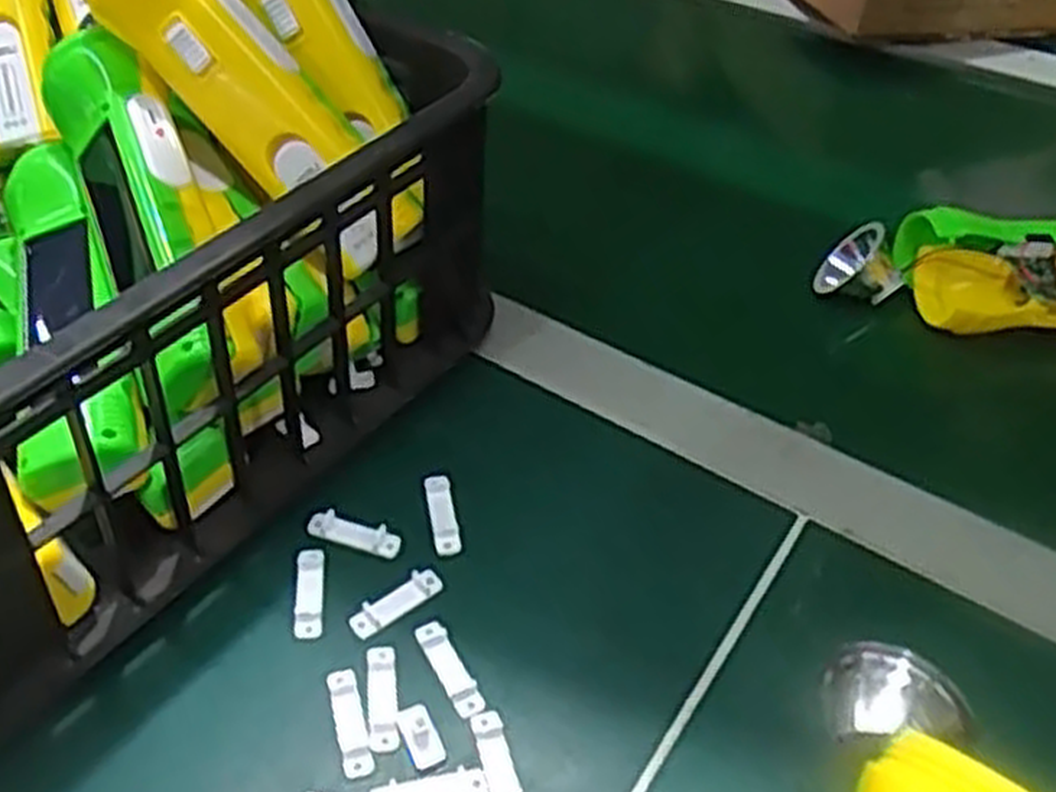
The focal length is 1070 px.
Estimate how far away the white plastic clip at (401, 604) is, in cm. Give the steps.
Edge pixels: (352, 631), (439, 576)
Actual size ~ 3.8 cm
Apparent size = sqrt((439 - 352)**2 + (631 - 576)**2) = 103 px
Distance from the camera = focal length * actual size / apparent size = 1070 * 3.8 / 103 = 39.5 cm
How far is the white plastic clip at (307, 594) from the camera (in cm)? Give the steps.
Edge pixels: (311, 549), (307, 640)
Actual size ~ 3.4 cm
Apparent size = sqrt((311 - 307)**2 + (640 - 549)**2) = 91 px
Distance from the camera = focal length * actual size / apparent size = 1070 * 3.4 / 91 = 40.0 cm
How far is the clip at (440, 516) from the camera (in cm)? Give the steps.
Edge pixels: (434, 475), (450, 558)
Actual size ~ 3.3 cm
Apparent size = sqrt((450 - 434)**2 + (558 - 475)**2) = 85 px
Distance from the camera = focal length * actual size / apparent size = 1070 * 3.3 / 85 = 41.5 cm
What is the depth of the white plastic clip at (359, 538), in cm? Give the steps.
Edge pixels: (309, 519), (401, 547)
Actual size ~ 3.7 cm
Apparent size = sqrt((401 - 309)**2 + (547 - 519)**2) = 96 px
Distance from the camera = focal length * actual size / apparent size = 1070 * 3.7 / 96 = 41.2 cm
